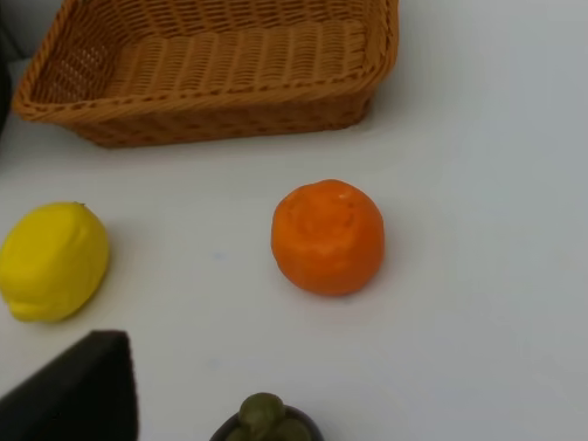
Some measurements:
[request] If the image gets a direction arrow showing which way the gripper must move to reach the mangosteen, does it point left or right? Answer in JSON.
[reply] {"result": "left"}
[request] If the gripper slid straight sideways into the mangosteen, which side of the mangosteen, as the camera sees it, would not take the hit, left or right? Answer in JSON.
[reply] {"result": "left"}
